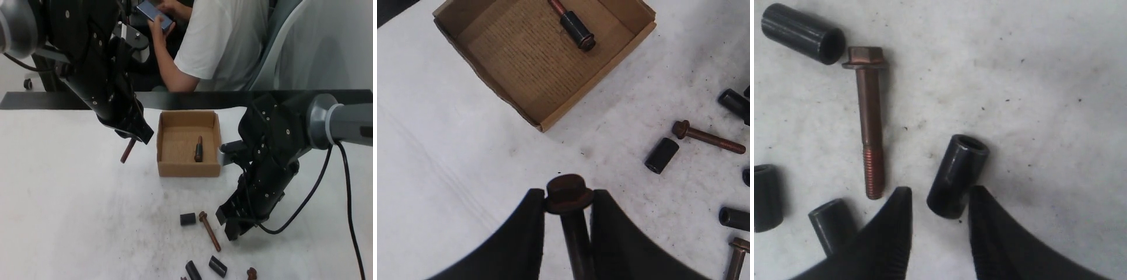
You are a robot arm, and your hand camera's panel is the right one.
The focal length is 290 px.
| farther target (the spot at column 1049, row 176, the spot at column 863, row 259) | The spot at column 1049, row 176 |
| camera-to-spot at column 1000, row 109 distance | 12.3 centimeters |
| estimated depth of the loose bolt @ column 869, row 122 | 13.1 centimeters |
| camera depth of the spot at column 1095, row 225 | 12.2 centimeters |
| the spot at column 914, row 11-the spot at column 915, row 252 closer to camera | The spot at column 914, row 11 |
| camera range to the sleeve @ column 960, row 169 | 12.0 centimeters |
